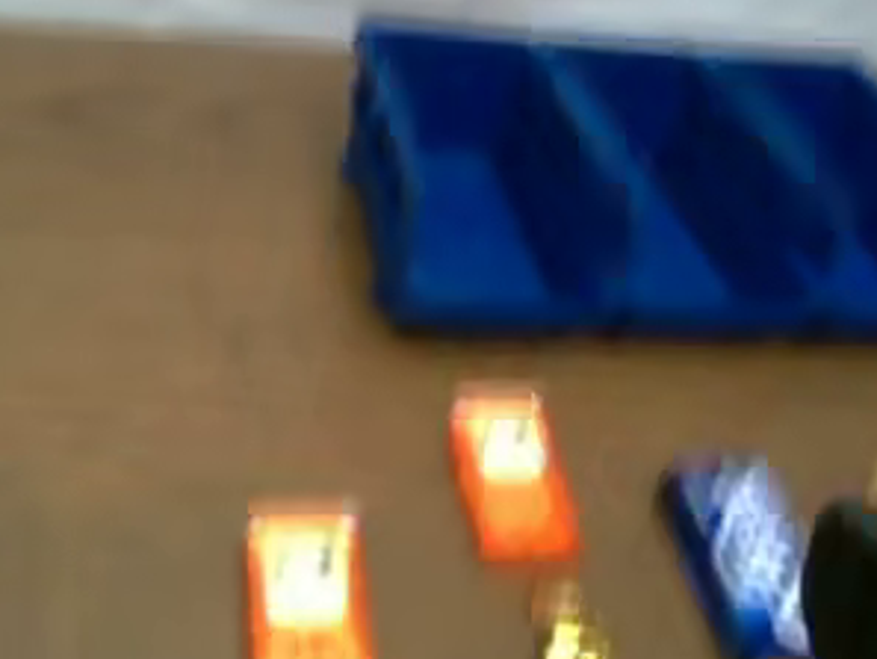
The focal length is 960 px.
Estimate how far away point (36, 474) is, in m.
0.35
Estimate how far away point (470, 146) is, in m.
0.54
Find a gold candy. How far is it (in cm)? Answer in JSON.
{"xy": [574, 651], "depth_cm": 32.0}
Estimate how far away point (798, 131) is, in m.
0.56
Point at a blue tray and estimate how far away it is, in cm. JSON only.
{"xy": [615, 184], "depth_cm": 41.0}
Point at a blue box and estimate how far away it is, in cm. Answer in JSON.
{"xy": [727, 515], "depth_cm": 35.0}
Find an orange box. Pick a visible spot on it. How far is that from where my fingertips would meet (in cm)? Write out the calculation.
Where the fingertips would meet: pixel (324, 552), depth ≈ 9.6 cm
Orange box: pixel (509, 471), depth ≈ 36.6 cm
Ahead = object depth - fingertip depth = 36.6 - 9.6 = 27.0 cm
Right of the fingertips ≈ 7.2 cm
Down from the fingertips ≈ 6.9 cm
Total distance = sqrt(ahead^2 + right^2 + down^2) = sqrt(27.0^2 + 7.2^2 + 6.9^2) = 28.8 cm
